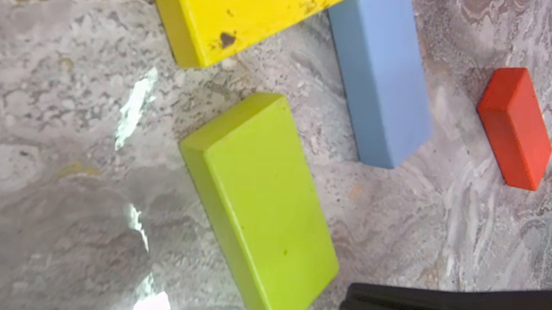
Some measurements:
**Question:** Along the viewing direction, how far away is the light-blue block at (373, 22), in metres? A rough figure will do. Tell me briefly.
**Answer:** The light-blue block at (373, 22) is at a depth of 0.14m.

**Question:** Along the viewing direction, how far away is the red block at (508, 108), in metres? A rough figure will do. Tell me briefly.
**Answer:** The red block at (508, 108) is at a depth of 0.20m.

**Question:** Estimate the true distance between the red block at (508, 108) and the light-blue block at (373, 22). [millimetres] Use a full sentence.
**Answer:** Measured in 3D, the distance from the red block at (508, 108) to the light-blue block at (373, 22) is 112mm.

